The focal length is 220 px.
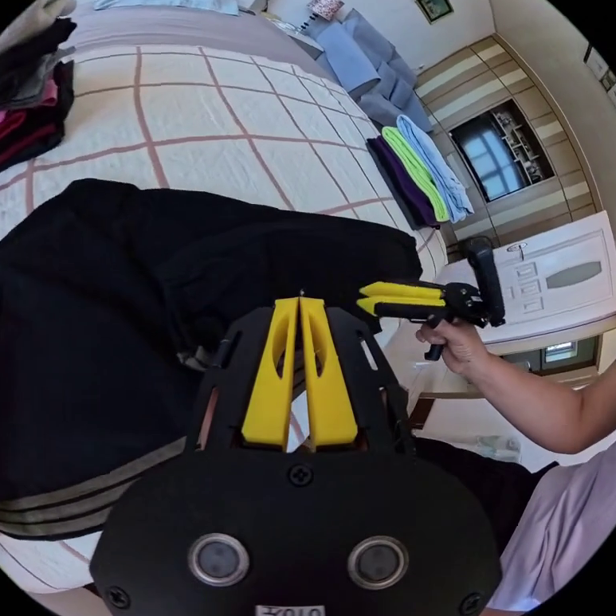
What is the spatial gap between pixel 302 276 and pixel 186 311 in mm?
168

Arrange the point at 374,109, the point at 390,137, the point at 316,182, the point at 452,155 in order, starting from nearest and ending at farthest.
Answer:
the point at 316,182, the point at 390,137, the point at 374,109, the point at 452,155

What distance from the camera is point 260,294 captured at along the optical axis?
0.273m

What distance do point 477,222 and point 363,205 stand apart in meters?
3.554

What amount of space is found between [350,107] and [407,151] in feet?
1.273

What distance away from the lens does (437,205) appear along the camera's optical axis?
589 mm

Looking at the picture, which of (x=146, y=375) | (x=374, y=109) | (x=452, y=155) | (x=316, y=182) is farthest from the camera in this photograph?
(x=452, y=155)

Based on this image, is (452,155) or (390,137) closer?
(390,137)

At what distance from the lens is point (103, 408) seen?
13.6 centimetres

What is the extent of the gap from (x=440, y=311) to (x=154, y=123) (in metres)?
0.492

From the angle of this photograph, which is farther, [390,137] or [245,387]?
[390,137]

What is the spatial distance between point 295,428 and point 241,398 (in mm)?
240

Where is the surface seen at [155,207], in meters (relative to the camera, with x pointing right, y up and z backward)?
(-0.170, 0.113, -0.199)

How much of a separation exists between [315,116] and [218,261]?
1.891 ft

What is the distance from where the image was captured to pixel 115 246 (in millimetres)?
166

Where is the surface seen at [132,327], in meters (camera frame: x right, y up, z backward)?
(-0.163, -0.020, -0.168)

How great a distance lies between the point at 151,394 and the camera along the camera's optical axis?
0.552 feet

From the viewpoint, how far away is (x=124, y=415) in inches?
5.83

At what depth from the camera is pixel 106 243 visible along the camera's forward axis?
160 millimetres

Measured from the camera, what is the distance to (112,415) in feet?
0.461

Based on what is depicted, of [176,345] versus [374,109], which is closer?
[176,345]

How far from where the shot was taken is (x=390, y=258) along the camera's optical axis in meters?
0.488

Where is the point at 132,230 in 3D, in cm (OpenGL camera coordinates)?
(-18.4, 8.2, -18.2)
